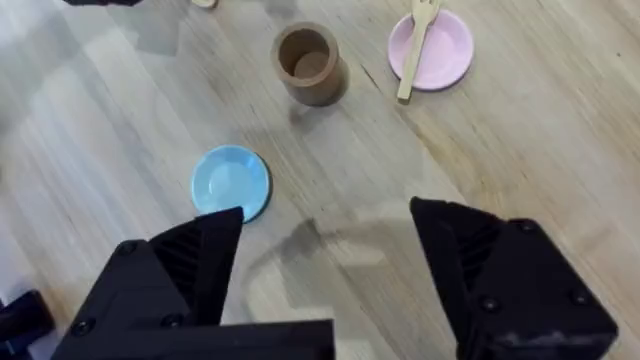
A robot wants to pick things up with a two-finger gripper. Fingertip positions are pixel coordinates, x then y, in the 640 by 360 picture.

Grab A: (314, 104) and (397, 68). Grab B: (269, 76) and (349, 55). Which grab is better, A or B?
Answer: B

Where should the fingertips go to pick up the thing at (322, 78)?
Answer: [[271, 85], [349, 51]]

